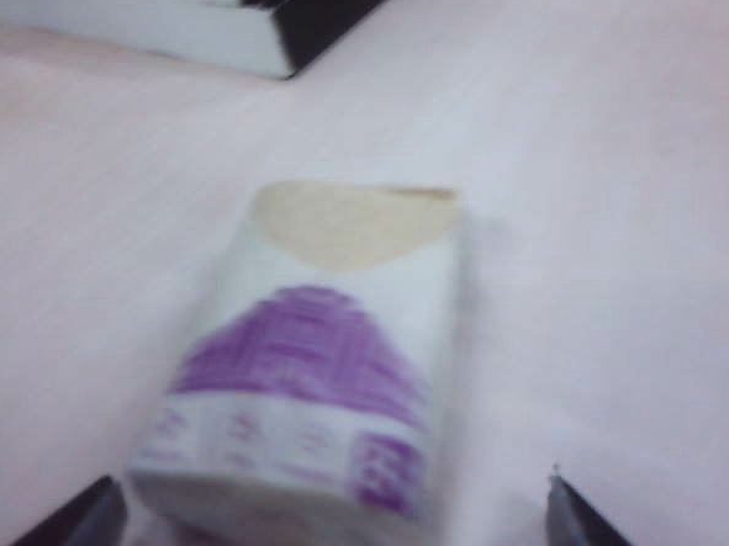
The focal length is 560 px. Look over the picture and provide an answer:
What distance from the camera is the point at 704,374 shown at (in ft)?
0.398

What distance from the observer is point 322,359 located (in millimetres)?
97

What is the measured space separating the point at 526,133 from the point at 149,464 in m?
0.154

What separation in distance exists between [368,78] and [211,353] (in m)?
0.159

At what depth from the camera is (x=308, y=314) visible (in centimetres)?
10.4

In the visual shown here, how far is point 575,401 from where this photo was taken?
0.120 m

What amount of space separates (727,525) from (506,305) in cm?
6.3

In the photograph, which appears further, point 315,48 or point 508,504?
point 315,48

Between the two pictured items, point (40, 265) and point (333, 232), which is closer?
point (333, 232)

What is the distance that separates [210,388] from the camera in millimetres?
96

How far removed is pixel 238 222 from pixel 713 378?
13.2 cm

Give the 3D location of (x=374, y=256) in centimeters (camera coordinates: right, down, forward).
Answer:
(0.2, -0.3, 11.5)

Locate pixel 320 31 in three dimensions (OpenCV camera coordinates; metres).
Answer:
(-0.019, -0.103, 0.240)

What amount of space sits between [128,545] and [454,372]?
0.075 m

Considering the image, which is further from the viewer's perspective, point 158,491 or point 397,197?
point 397,197

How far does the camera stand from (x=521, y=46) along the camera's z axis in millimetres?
231

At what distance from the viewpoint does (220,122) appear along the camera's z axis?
214 millimetres

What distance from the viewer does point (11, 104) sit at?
0.241m

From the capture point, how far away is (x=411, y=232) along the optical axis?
12.0 centimetres

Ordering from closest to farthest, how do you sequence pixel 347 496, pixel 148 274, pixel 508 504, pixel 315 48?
pixel 347 496 → pixel 508 504 → pixel 148 274 → pixel 315 48

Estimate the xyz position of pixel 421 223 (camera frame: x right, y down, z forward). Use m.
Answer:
(0.012, -0.011, 0.122)

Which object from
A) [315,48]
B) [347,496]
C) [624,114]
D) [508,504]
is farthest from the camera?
[315,48]
